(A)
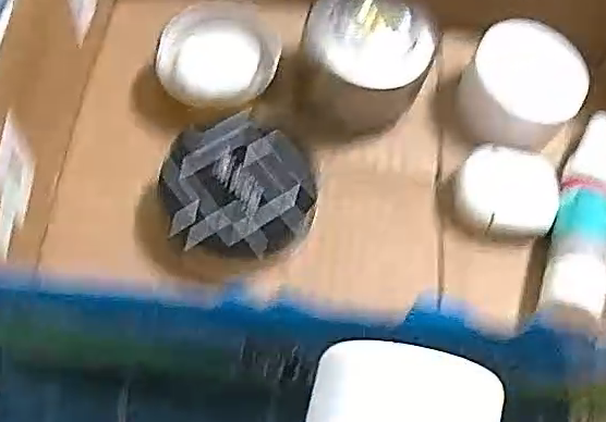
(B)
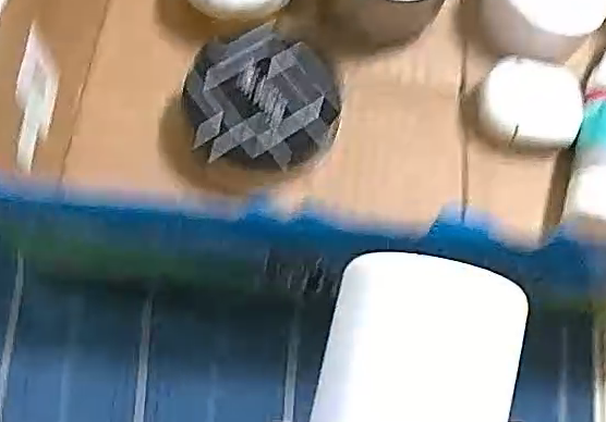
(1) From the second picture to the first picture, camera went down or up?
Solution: up
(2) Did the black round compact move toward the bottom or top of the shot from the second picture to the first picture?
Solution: bottom
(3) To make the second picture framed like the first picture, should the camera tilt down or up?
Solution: up
